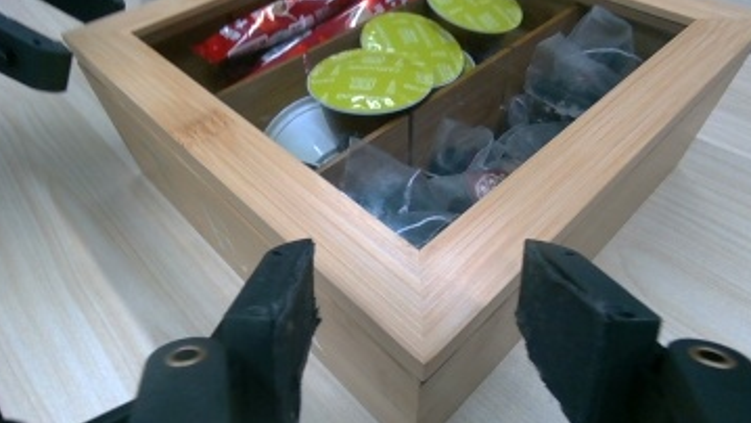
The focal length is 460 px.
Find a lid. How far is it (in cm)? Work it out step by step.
Location: (367, 82)
Opposite edges: (308, 82), (431, 82)
Size in pixels = 431 - 308 = 123 px
Physical size ≈ 5.2 cm
Distance = focal length × physical size / size in pixels = 460 × 5.2 / 123 = 19.4 cm
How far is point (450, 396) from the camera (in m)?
0.159
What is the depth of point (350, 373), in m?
0.171
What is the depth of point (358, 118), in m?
0.184
